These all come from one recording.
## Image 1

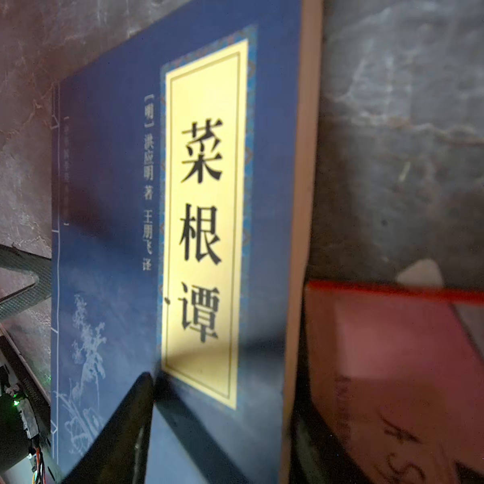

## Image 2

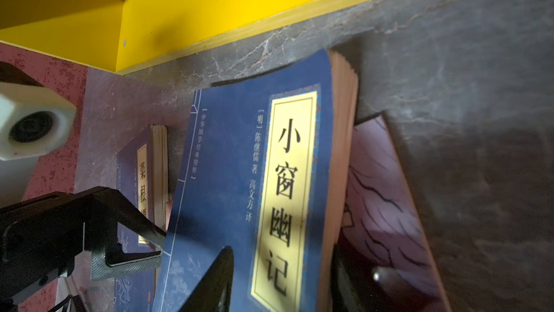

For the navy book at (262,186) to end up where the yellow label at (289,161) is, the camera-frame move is 1.3 centimeters to the right, 1.3 centimeters up and 1.1 centimeters back.
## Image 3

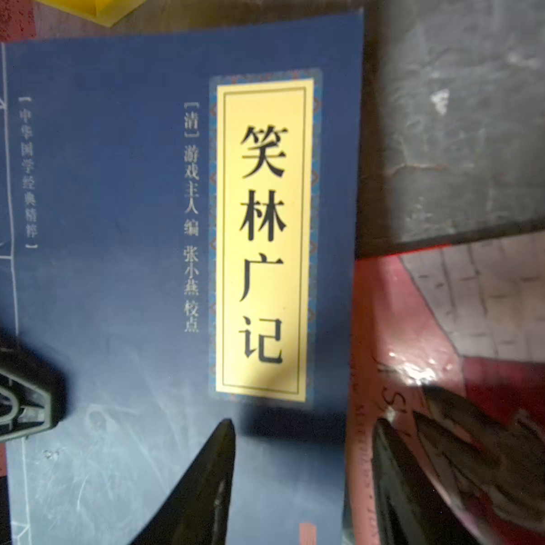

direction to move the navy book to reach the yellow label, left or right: right
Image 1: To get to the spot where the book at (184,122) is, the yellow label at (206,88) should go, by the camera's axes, 0.6 centimeters to the left, 0.7 centimeters down and 0.6 centimeters forward.
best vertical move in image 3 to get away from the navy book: down
